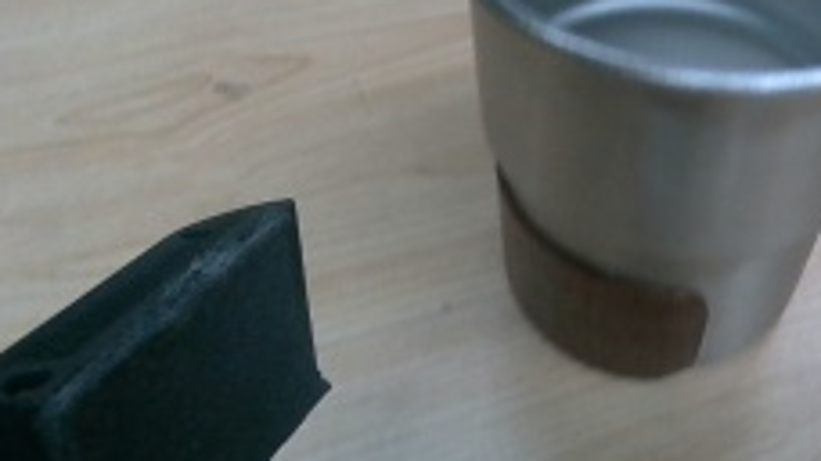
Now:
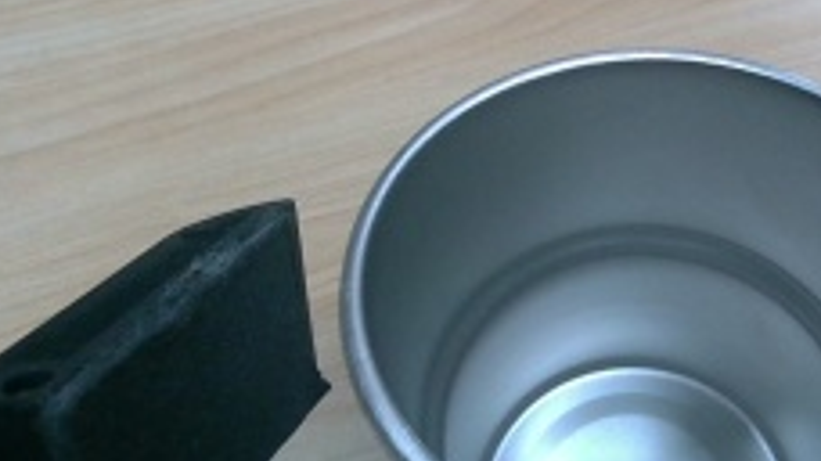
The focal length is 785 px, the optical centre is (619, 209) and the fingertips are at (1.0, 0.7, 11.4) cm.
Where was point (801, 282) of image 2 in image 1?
[803, 25]
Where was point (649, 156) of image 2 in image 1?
out of view
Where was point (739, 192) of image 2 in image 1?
out of view
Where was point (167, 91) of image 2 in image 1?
out of view
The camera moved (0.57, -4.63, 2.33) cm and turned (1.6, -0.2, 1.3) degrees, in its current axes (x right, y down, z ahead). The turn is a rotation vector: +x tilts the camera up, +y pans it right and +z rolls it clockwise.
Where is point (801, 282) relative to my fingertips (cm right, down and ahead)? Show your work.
Match in image 1: (803, 25)
Lens distortion: small
Without the rotation = (803, 25) rotated by (-1.6, 0.2, -1.3) degrees = (801, 44)
Parallax in y = 44 − 282 = -238 px
Pixels from centre = 44 − 209 = -165 px
Depth = (focal length × move down − pixels from centre × move ahead) / parallax = (785 × (-4.63) − (-165) × 2.33) / (-238) = (-3634.55 − (-384.45)) / (-238) = -3250.1 / (-238) = 13.7 cm
Right of the camera = (x − centre x) × depth / focal length = (801 − 619) × 13.7 / 785 = 3.2 cm
Down from the camera = (y − centre y) × depth / focal length = (282 − 209) × 13.7 / 785 = 1.3 cm
Offset = (right, down, depth) − fingertips = (3.2, 1.3, 13.7) − (1.0, 0.7, 11.4) = (2.2, 0.6, 2.3) cm
Would closing now pinch that exact spot? no
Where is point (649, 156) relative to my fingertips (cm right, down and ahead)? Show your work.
Match in image 1: out of view, so can't triangulate
Depth by eye ≈ 13.1 cm
Right of the camera = (x − centre x) × depth / focal length = (649 − 619) × 13.1 / 785 = 0.5 cm
Down from the camera = (y − centre y) × depth / focal length = (156 − 209) × 13.1 / 785 = -0.9 cm
Offset = (right, down, depth) − fingertips = (0.5, -0.9, 13.1) − (1.0, 0.7, 11.4) = (-0.5, -1.6, 1.7) cm
Would closing now pinch that exact spot? no
